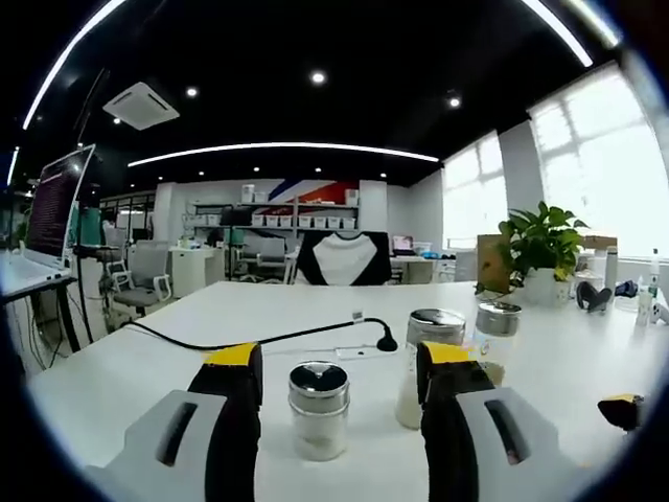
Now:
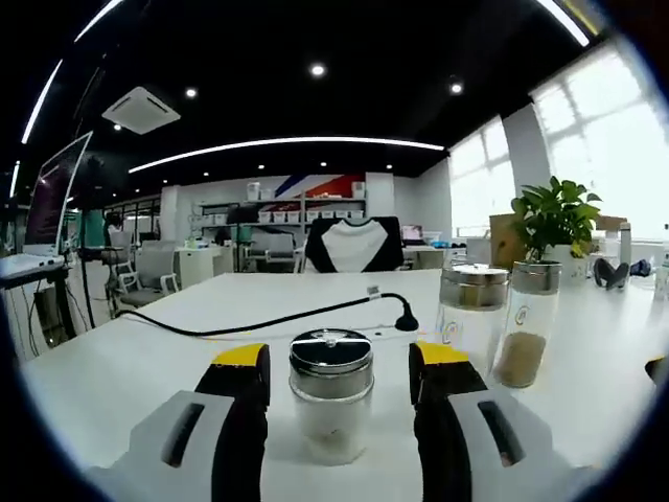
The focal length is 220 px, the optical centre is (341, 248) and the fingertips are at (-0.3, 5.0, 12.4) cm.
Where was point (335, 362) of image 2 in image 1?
[321, 390]
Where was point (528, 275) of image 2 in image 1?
[489, 320]
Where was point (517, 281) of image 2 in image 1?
[480, 322]
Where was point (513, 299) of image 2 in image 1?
[477, 335]
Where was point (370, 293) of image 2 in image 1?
[354, 317]
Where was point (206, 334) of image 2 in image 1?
[209, 348]
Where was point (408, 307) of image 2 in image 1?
[388, 331]
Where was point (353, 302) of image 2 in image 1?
[339, 325]
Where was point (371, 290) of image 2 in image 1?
[355, 315]
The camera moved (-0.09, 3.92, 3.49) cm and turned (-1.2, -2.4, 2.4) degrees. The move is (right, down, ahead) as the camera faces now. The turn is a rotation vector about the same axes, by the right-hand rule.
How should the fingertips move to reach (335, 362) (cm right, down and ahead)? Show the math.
Same point in image 1: (321, 390)
Lens distortion: too large to triangulate
Estimated depth ≈ 9.0 cm
Right of the camera ≈ -0.3 cm
Down from the camera ≈ 5.2 cm
Offset = (right, down, depth) − fingertips = (-0.3, 5.2, 9.0) − (-0.3, 5.0, 12.4) = (0.0, 0.2, -3.4) cm
Between the fingers? maybe
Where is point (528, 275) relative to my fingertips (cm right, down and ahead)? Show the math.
Same point in image 1: (489, 320)
Lens distortion: too large to triangulate
Estimated depth ≈ 13.8 cm
Right of the camera ≈ 16.1 cm
Down from the camera ≈ 2.3 cm
Offset = (right, down, depth) − fingertips = (16.1, 2.3, 13.8) − (-0.3, 5.0, 12.4) = (16.4, -2.7, 1.4) cm
Between the fingers? no
